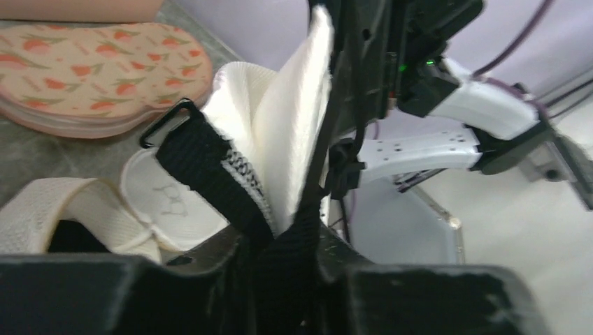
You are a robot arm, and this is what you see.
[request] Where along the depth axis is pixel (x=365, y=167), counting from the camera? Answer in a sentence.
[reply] Relative to the camera, pixel (x=365, y=167) sits at a depth of 474 millimetres.
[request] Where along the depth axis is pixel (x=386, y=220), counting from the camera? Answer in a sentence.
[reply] Relative to the camera, pixel (x=386, y=220) sits at a depth of 721 millimetres.
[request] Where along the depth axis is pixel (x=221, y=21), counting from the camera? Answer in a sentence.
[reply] Relative to the camera, pixel (x=221, y=21) sits at a depth of 714 millimetres.
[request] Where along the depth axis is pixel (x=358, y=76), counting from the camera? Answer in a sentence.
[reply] Relative to the camera, pixel (x=358, y=76) sits at a depth of 205 millimetres.
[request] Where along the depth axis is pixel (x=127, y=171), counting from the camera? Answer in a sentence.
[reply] Relative to the camera, pixel (x=127, y=171) sits at a depth of 382 millimetres.
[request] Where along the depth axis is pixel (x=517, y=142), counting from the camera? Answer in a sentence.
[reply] Relative to the camera, pixel (x=517, y=142) sits at a depth of 436 millimetres.
